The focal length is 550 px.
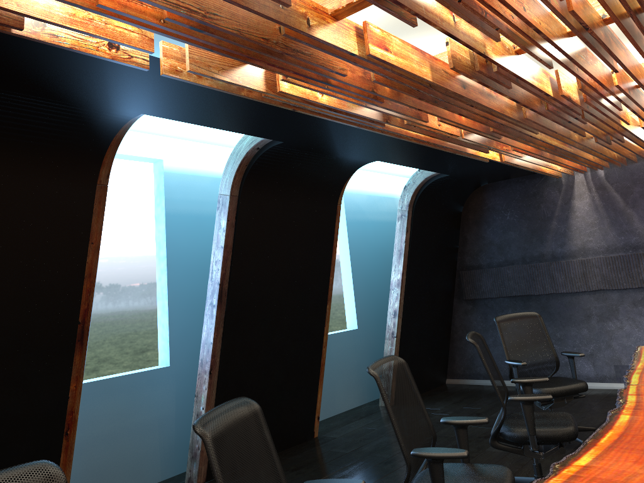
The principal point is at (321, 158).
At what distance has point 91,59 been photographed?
3068 millimetres

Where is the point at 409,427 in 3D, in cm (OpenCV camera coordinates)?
(50, 154, 316)

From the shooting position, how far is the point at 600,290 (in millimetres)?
7646

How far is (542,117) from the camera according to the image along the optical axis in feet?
16.5

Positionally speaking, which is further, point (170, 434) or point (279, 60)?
point (170, 434)

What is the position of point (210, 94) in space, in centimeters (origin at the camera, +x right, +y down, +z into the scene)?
(-76, -44, 376)

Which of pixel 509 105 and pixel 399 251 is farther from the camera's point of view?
pixel 399 251

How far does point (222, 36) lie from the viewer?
2684 mm

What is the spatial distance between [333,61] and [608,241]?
20.1ft

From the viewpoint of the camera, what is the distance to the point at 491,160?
22.7ft

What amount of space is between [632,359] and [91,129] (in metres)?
4.87

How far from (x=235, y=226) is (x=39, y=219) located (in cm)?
187

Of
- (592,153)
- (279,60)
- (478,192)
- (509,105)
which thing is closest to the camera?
(279,60)

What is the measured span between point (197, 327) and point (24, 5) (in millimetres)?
4574

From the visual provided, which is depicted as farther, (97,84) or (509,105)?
(509,105)

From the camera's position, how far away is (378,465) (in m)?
5.23

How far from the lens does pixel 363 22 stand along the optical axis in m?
3.10

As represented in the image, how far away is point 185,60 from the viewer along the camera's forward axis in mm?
3204

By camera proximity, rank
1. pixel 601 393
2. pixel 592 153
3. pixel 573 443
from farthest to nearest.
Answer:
pixel 601 393 → pixel 592 153 → pixel 573 443

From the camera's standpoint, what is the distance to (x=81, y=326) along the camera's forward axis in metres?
4.28

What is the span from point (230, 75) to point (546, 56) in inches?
77.8

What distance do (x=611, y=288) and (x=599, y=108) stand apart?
156 inches

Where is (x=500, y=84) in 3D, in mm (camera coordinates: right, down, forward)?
(1227, -510, 3794)
